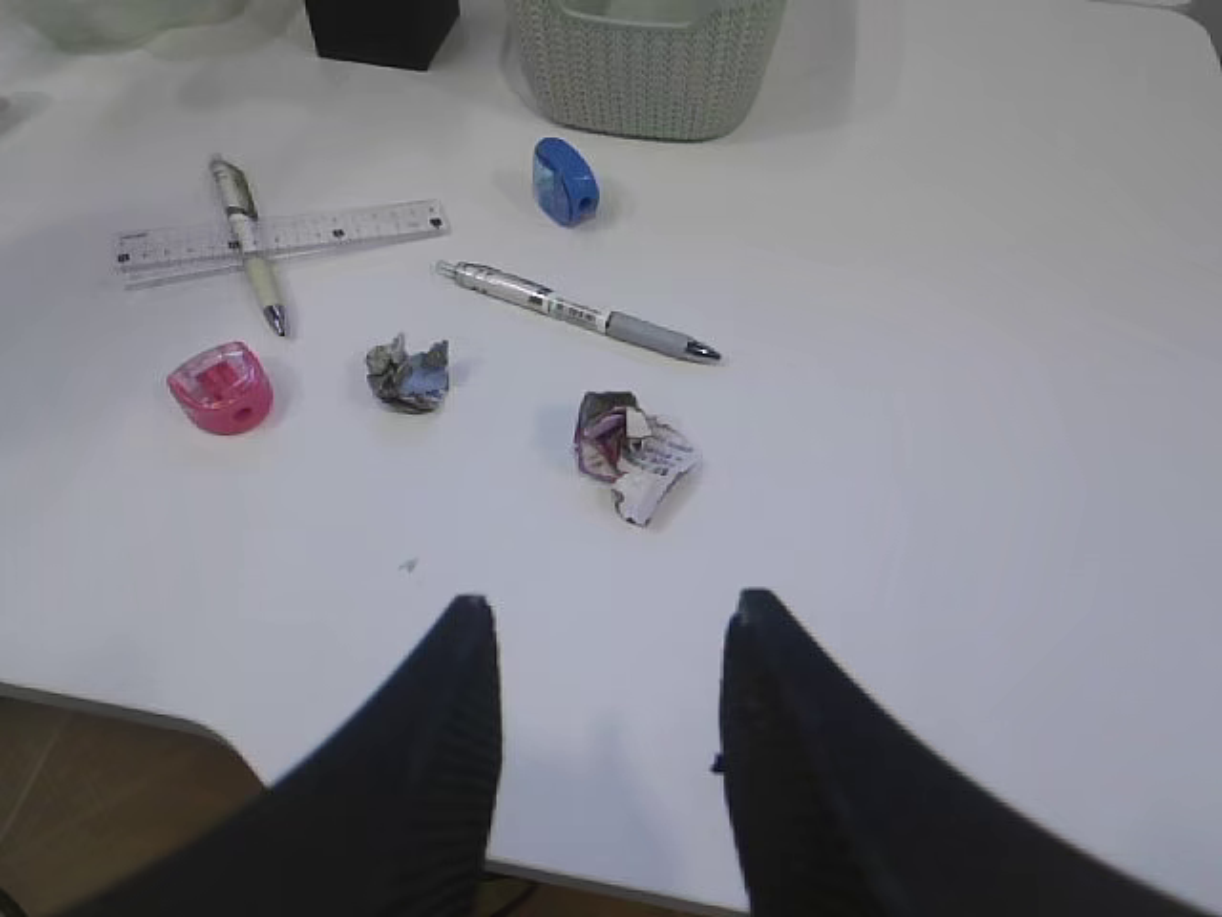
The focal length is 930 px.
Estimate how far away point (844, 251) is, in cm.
48.4
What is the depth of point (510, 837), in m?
0.312
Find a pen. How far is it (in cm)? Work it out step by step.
Pixel: (482, 277)
Endpoints: (439, 264), (719, 359)
Span in the image = sqrt((719 - 439)^2 + (359 - 264)^2) = 296 px
True span: about 15.1 cm
Depth = focal length * true span / span in the image = 930 * 15.1 / 296 = 47.4 cm
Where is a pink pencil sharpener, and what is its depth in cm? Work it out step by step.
Pixel: (222, 386)
Endpoints: (203, 352), (242, 431)
Span in the image = sqrt((242 - 203)^2 + (431 - 352)^2) = 88 px
True span: about 4.0 cm
Depth = focal length * true span / span in the image = 930 * 4.0 / 88 = 42.3 cm
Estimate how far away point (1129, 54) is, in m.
0.594
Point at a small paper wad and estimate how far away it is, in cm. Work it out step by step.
Pixel: (631, 449)
Endpoints: (579, 415), (668, 489)
Span in the image = sqrt((668 - 579)^2 + (489 - 415)^2) = 116 px
True span: about 4.8 cm
Depth = focal length * true span / span in the image = 930 * 4.8 / 116 = 38.5 cm
